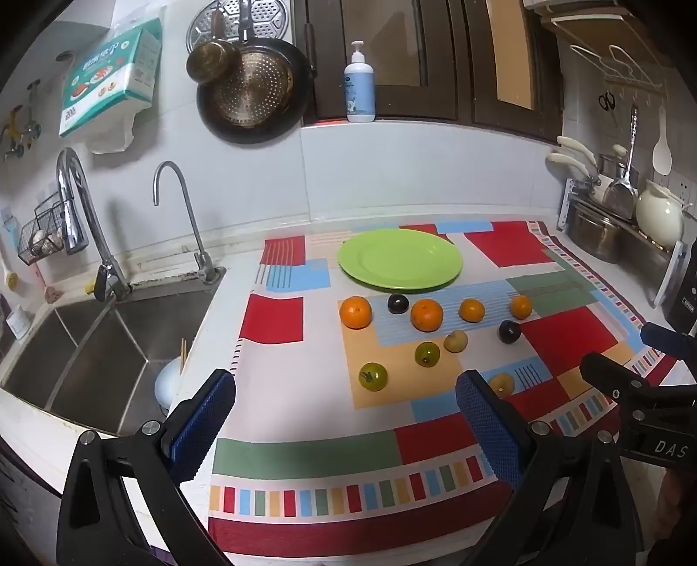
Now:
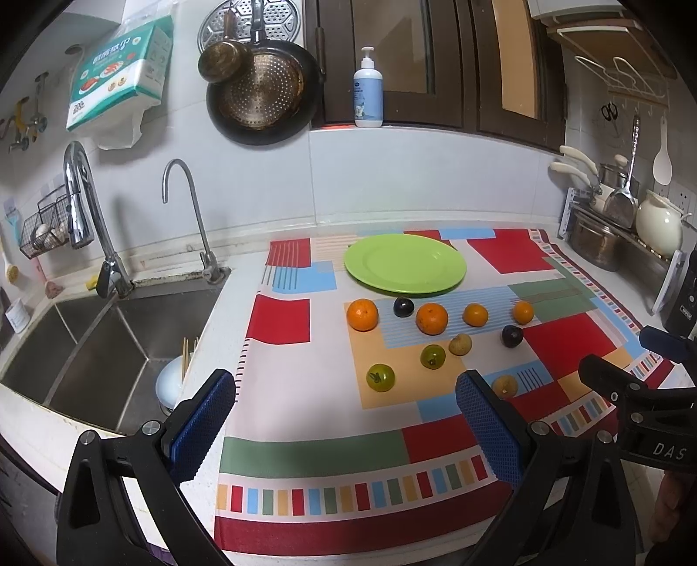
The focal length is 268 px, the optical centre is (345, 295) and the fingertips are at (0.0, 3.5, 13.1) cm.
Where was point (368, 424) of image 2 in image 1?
[360, 424]
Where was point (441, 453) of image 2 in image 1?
[436, 454]
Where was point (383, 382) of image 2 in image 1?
[375, 382]
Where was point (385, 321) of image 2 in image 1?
[379, 318]
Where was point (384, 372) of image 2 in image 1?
[376, 371]
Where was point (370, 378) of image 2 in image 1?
[362, 377]
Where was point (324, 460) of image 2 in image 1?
[315, 461]
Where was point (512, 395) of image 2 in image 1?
[510, 393]
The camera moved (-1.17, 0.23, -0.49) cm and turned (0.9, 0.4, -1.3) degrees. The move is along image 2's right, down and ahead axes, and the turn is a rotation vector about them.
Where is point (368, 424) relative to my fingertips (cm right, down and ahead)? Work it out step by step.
In image 1: (360, 424)
Lens distortion: small
Without the rotation = (360, 424) rotated by (-0.9, -0.4, 1.3) degrees = (355, 429)
Disparity in x = 355 - 368 = -13 px
Pixels from centre = 355 - 345 = 10 px
Depth = (focal length × move right - pixels from centre × move ahead) / disparity = (268 × (-1.17) - 10 × (-0.49)) / (-13) = (-313.56 - (-4.9)) / (-13) = -308.66 / (-13) = 23.7 cm
Right of the camera ≈ 2.3 cm
Down from the camera ≈ 12.4 cm
Offset = (right, down, depth) - fingertips = (2.3, 12.4, 23.7) - (0.0, 3.5, 13.1) = (2.3, 8.9, 10.6) cm
Between the fingers? no
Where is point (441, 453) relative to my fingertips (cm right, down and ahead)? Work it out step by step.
In image 1: (436, 454)
Lens distortion: too large to triangulate
Depth by eye ≈ 19.7 cm
Right of the camera ≈ 8.6 cm
Down from the camera ≈ 14.1 cm
Offset = (right, down, depth) - fingertips = (8.6, 14.1, 19.7) - (0.0, 3.5, 13.1) = (8.6, 10.6, 6.6) cm
Between the fingers? no
